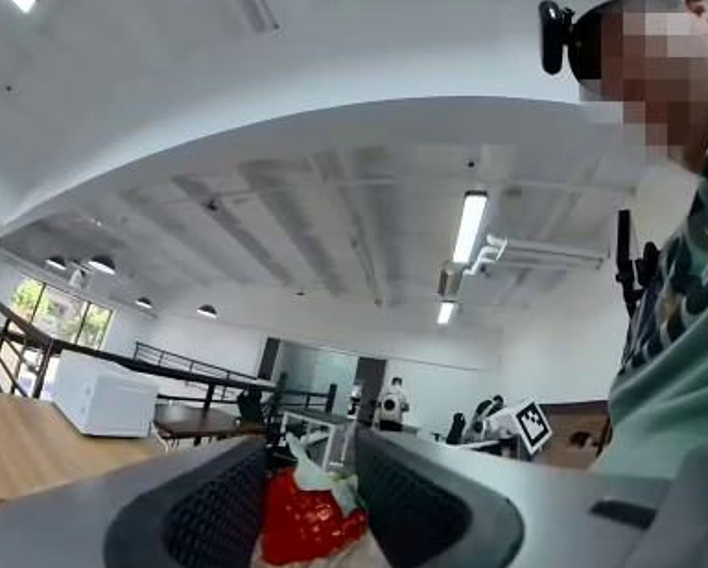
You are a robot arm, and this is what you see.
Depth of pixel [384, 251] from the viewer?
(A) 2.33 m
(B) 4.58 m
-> B
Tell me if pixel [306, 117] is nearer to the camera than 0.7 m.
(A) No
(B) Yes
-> A
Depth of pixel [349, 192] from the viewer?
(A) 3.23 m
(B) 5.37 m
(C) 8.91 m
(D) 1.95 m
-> A
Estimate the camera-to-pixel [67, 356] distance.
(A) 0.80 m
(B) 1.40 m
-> A
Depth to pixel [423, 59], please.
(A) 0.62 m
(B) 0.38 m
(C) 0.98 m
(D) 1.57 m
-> C
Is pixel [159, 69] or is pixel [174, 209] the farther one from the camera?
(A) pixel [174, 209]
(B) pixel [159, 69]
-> A
